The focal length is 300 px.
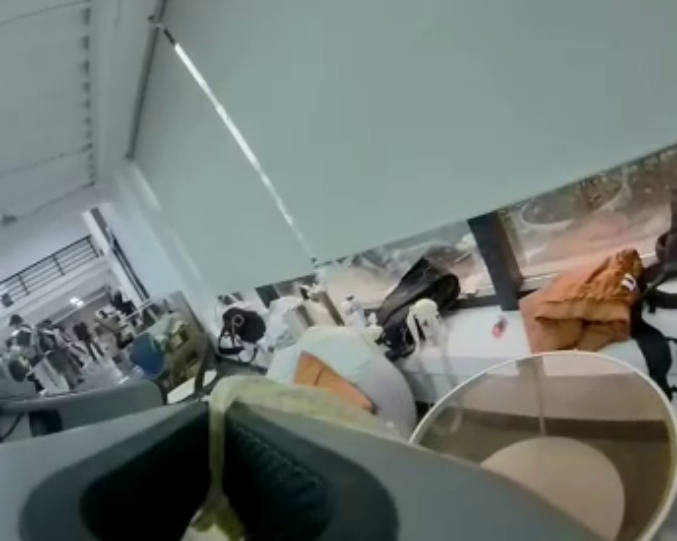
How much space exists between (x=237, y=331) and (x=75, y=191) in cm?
305.6

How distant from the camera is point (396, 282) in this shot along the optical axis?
1.76 meters

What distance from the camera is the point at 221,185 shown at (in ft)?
6.00

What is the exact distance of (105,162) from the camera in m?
2.34

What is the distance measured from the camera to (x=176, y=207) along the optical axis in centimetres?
245.0

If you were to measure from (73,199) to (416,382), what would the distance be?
4187 mm

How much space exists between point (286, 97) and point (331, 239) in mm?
688

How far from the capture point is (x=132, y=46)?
1.33 metres

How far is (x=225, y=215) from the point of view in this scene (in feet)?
6.53

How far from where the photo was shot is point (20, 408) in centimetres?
10.1

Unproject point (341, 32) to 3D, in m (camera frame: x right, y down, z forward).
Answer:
(0.070, -0.811, 0.902)

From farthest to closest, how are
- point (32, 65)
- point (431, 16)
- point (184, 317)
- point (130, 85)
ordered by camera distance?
point (184, 317) → point (130, 85) → point (32, 65) → point (431, 16)

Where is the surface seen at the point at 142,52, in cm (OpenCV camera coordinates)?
(-119.3, -152.6, 143.1)

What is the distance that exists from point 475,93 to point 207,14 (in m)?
1.26

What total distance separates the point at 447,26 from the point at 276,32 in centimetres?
67.0

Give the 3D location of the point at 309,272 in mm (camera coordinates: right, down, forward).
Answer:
(-159, 11, 1732)

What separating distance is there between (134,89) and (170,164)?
0.69 meters

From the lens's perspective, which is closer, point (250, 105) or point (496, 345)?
point (496, 345)

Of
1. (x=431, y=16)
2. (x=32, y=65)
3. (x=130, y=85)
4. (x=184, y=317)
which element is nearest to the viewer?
(x=431, y=16)

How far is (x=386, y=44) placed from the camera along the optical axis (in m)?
0.86

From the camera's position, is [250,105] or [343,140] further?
[250,105]

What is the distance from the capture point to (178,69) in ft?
4.69
